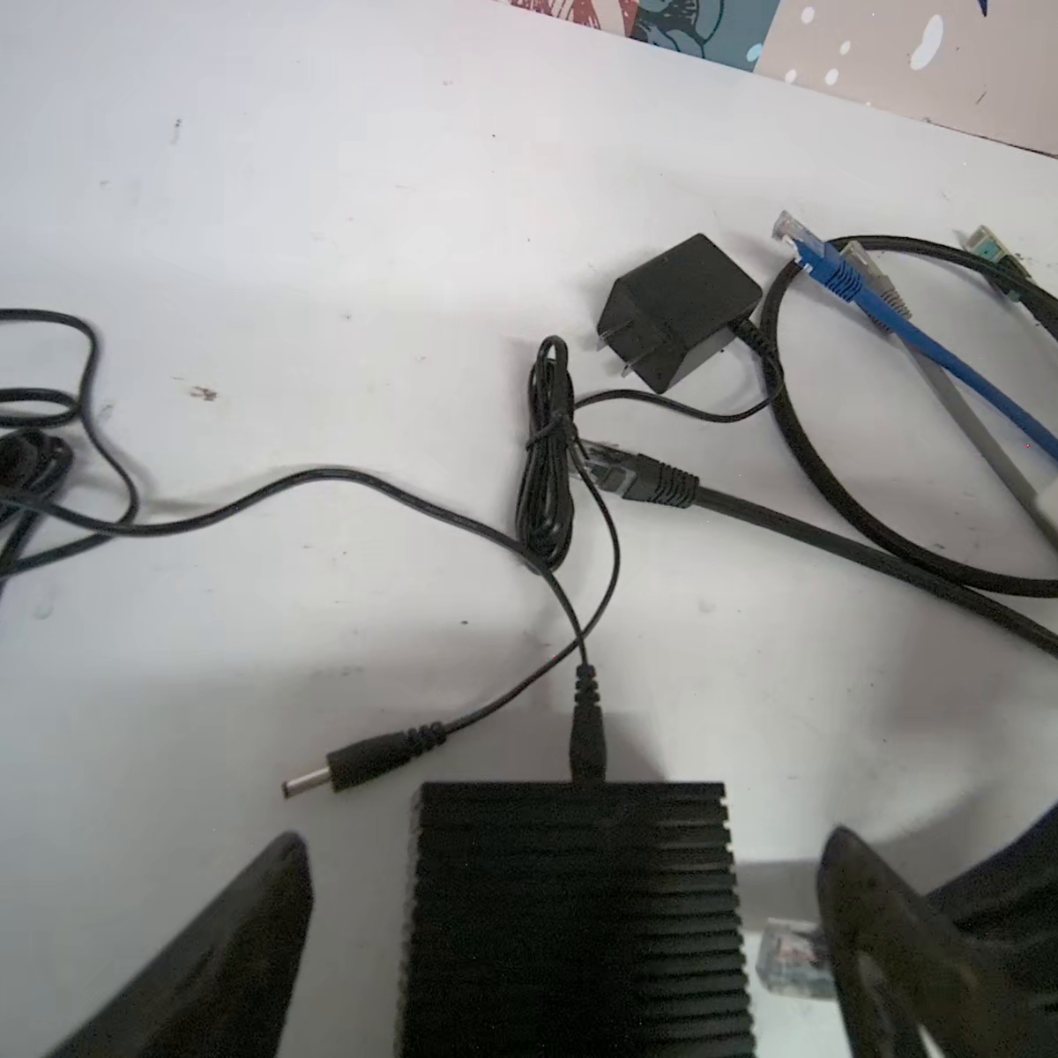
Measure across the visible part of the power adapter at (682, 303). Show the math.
True size: about 5.3 cm
Edge pixels: (618, 354), (733, 263)
Size in pixels = sqrt((733 - 618)^2 + (354 - 263)^2) = 147 px
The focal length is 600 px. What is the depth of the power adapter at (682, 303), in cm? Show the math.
Depth = focal length * true size / size in pixels = 600 * 5.3 / 147 = 21.6 cm
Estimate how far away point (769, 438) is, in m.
0.221
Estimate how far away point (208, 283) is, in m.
0.188
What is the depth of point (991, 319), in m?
0.301
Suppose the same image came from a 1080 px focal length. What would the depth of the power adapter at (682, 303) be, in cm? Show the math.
Depth = focal length * true size / size in pixels = 1080 * 5.3 / 147 = 38.9 cm
